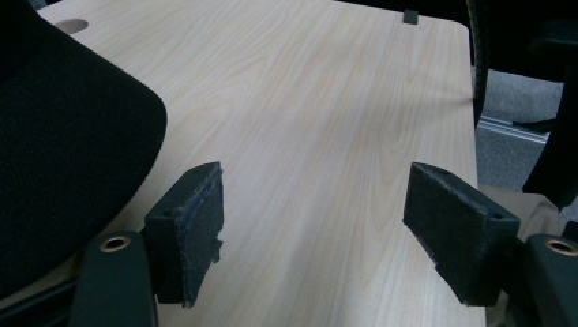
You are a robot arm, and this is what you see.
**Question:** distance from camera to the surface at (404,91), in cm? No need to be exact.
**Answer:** 32 cm.

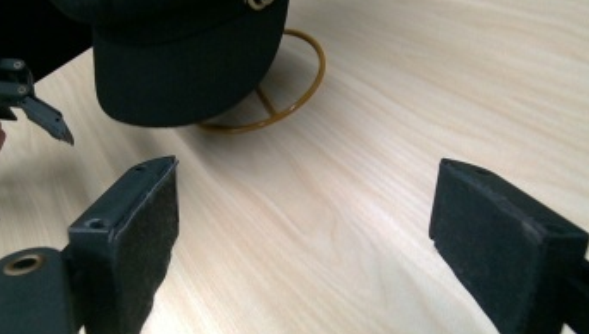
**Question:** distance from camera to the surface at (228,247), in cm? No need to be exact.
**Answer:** 28 cm.

